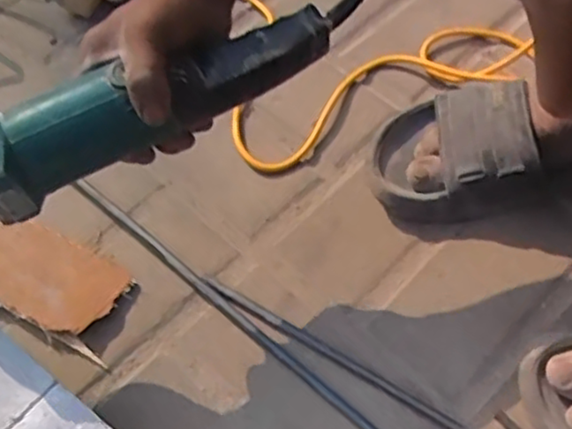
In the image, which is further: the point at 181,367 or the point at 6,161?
the point at 181,367

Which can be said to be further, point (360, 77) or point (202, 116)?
point (360, 77)

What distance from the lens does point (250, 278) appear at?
59.3 cm

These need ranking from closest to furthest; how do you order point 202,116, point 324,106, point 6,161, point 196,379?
point 6,161 < point 202,116 < point 196,379 < point 324,106

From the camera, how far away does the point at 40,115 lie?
1.449ft

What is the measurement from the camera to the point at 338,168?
0.645 metres

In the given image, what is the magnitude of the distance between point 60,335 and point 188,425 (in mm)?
130

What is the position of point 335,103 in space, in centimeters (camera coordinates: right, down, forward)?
(4.8, -10.7, 66.7)

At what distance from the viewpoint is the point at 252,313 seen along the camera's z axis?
57.3 centimetres

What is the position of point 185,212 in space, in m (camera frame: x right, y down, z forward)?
(-0.091, -0.002, 0.628)

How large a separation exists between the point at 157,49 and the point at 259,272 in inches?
9.27

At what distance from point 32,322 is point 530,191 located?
43.9 cm

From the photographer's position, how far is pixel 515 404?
52.6cm

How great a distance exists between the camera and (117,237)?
24.40 inches

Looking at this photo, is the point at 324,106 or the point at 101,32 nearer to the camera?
the point at 101,32

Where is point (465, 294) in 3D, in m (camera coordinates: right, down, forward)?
(0.150, 0.067, 0.576)

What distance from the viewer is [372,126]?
0.663 metres

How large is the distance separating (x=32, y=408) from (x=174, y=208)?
0.225 meters

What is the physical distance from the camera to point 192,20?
446mm

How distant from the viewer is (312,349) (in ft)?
1.826

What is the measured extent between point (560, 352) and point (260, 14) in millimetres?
444

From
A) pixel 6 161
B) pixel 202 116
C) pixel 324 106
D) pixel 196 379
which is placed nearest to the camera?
pixel 6 161

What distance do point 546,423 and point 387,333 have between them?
0.135m
